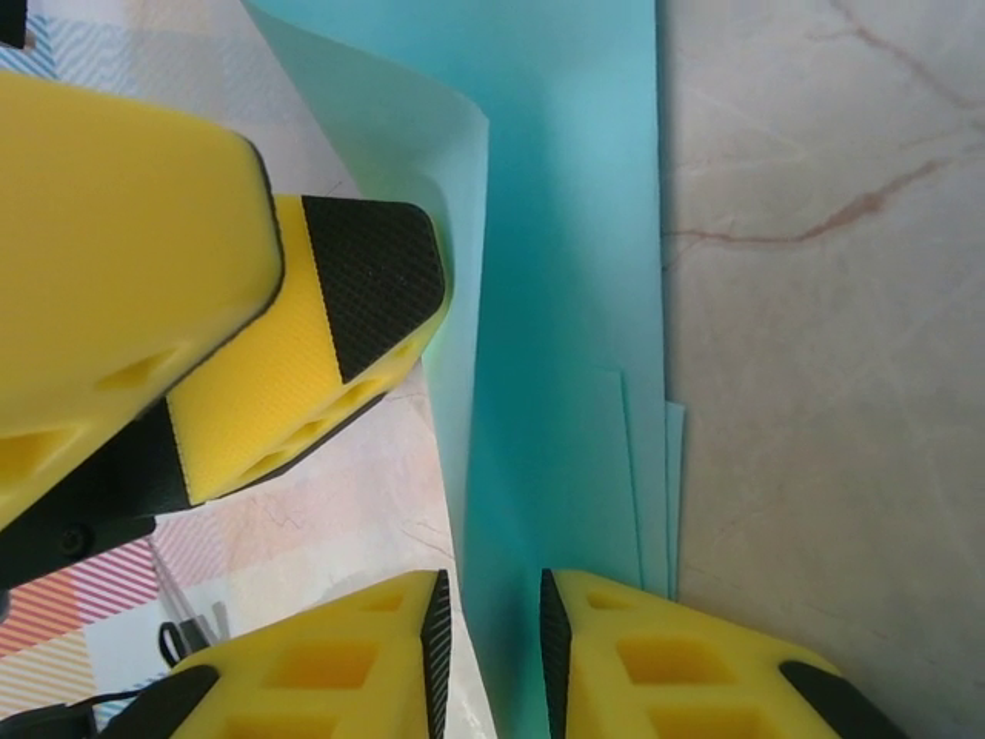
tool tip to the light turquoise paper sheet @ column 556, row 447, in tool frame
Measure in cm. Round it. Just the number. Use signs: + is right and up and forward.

+1, +2, +1

